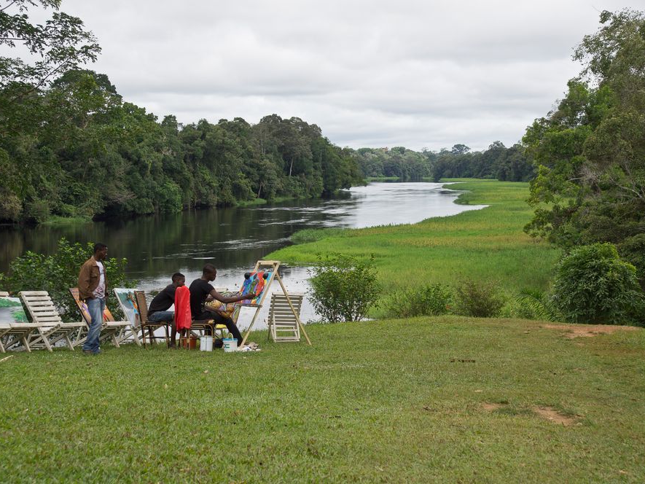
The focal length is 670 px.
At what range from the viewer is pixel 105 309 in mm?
11899

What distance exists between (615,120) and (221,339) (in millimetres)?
17191

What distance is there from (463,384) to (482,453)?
2797 mm

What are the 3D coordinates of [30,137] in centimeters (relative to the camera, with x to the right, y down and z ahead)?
(-628, -225, 1432)

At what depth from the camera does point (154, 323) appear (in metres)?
11.3

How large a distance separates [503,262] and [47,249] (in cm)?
2720

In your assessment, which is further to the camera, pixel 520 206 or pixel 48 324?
pixel 520 206

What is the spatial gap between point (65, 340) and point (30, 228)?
49264mm

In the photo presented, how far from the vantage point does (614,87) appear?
28463 millimetres

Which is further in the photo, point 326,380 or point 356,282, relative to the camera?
point 356,282

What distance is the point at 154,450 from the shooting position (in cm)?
508

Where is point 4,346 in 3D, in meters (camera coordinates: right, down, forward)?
(-5.02, 1.65, 10.50)

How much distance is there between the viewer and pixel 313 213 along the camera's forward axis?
242 feet

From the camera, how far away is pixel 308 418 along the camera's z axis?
250 inches

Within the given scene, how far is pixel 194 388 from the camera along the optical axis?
7421mm

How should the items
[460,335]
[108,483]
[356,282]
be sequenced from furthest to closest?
[356,282]
[460,335]
[108,483]

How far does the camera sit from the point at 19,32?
514 inches

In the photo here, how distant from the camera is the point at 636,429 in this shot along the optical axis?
6.52 m

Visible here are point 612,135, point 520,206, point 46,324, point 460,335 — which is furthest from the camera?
point 520,206

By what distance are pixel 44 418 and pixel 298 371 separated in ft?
12.2

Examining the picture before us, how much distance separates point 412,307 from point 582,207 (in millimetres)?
12003

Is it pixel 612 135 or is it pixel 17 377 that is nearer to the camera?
pixel 17 377

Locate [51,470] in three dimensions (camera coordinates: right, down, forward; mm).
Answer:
(-1860, 1568, 4564)
